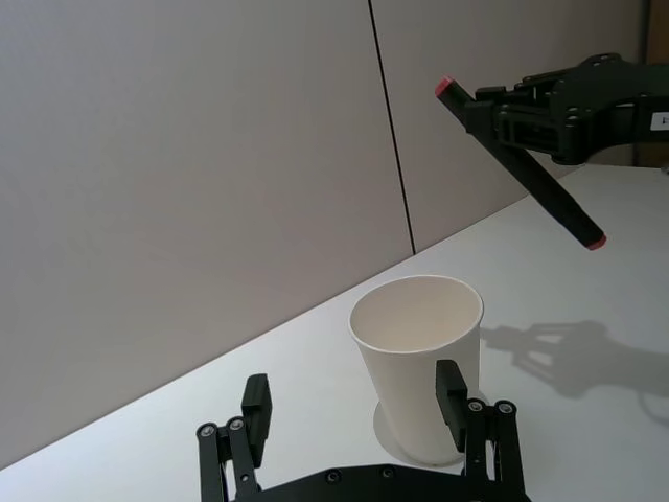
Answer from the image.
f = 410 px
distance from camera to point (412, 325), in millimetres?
312 mm
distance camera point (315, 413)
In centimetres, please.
35.8 cm
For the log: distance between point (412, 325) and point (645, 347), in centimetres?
20.9 cm
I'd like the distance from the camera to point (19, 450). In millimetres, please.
374 mm
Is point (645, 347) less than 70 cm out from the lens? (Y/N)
Y
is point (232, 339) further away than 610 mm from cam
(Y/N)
N
